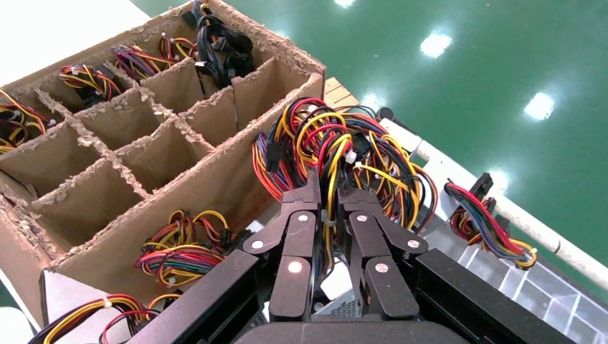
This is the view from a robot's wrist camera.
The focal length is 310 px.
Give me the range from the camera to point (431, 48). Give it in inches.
about 84 inches
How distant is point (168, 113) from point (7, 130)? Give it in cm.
about 19 centimeters
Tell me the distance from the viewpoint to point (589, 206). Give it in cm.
about 166 centimeters
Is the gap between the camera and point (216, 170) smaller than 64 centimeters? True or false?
true
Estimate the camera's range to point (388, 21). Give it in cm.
about 223 centimeters
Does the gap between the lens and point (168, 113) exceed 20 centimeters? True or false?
true
